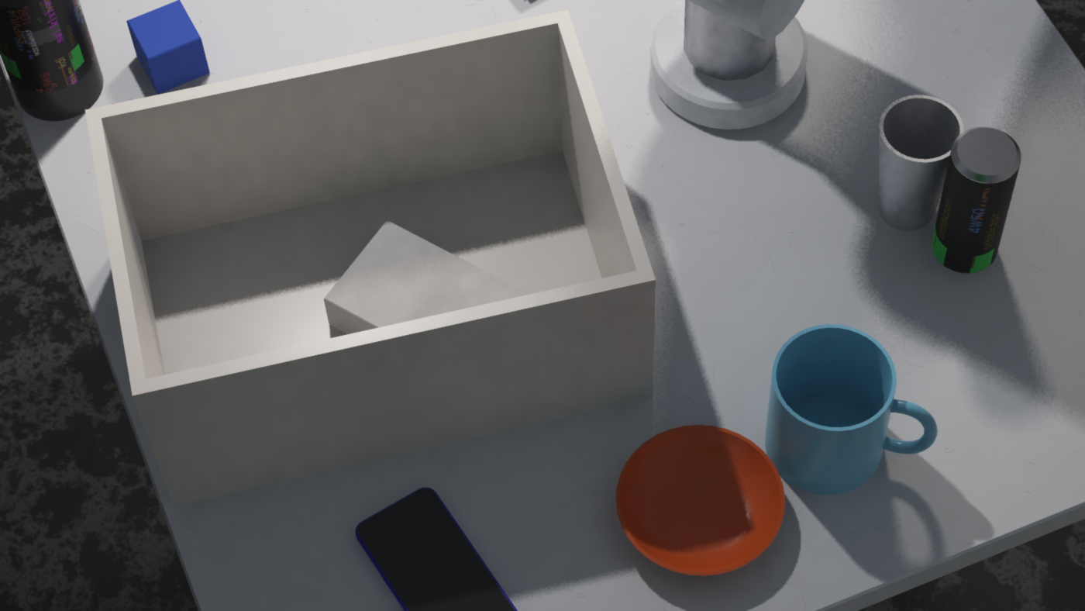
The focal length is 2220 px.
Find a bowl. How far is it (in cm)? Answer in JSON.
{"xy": [700, 500], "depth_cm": 168.4}
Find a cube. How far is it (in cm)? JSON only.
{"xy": [168, 46], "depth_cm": 187.8}
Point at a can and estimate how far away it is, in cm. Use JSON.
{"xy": [975, 199], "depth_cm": 170.0}
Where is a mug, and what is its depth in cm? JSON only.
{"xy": [835, 395], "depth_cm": 172.9}
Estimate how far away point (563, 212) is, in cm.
183.1
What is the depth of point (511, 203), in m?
1.838
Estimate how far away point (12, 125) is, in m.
3.049
